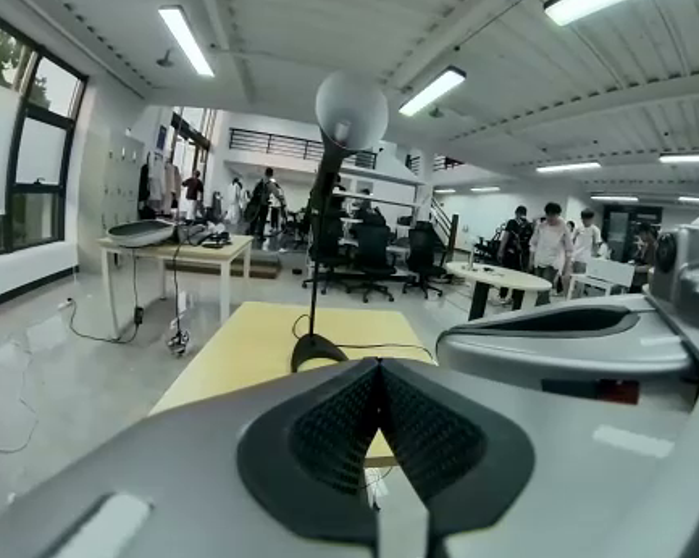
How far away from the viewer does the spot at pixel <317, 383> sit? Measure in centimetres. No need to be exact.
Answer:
About 9 cm.
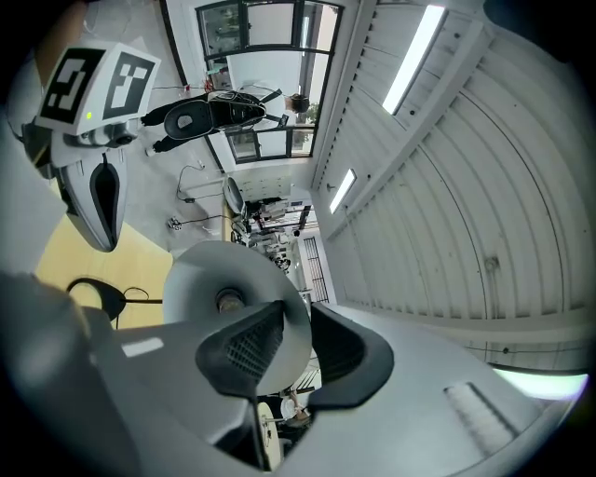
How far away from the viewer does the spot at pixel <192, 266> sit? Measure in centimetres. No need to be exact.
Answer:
About 11 cm.
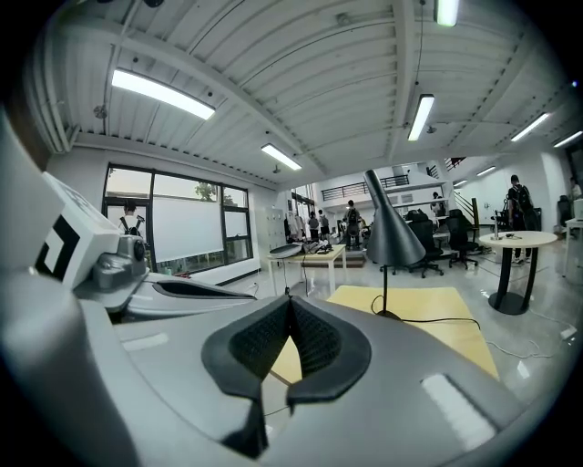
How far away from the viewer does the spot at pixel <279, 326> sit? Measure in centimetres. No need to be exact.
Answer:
About 9 cm.
